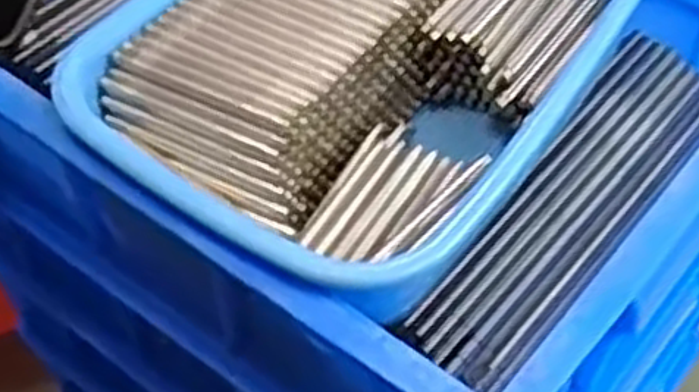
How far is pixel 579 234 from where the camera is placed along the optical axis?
0.490 metres

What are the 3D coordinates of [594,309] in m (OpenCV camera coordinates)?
(0.095, 0.044, 0.386)

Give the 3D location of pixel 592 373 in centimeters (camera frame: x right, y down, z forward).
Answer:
(11.3, 8.3, 46.3)

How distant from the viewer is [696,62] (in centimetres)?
54.7

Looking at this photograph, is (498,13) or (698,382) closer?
(498,13)

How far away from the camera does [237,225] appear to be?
40.7 cm

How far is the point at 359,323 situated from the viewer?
0.386 metres

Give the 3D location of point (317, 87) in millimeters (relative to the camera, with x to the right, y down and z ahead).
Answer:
(-14, -50, 473)

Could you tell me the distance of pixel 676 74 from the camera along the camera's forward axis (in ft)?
1.776

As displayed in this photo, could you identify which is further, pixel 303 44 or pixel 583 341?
pixel 303 44

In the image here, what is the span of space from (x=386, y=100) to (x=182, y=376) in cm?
21.9

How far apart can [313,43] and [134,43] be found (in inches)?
3.23

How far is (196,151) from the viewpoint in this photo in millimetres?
458

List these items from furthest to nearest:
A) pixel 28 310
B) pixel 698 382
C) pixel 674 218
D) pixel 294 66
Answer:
pixel 698 382, pixel 28 310, pixel 294 66, pixel 674 218

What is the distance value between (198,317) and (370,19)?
169 mm

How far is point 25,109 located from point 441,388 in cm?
22.4

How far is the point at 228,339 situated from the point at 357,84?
0.139m

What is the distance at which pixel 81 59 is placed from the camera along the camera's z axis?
1.565ft

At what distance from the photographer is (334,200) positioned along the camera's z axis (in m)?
0.467

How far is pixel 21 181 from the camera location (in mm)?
557

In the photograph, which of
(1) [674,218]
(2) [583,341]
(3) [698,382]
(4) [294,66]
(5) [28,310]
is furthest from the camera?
(3) [698,382]

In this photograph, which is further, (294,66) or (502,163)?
(294,66)

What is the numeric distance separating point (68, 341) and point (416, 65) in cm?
35.6
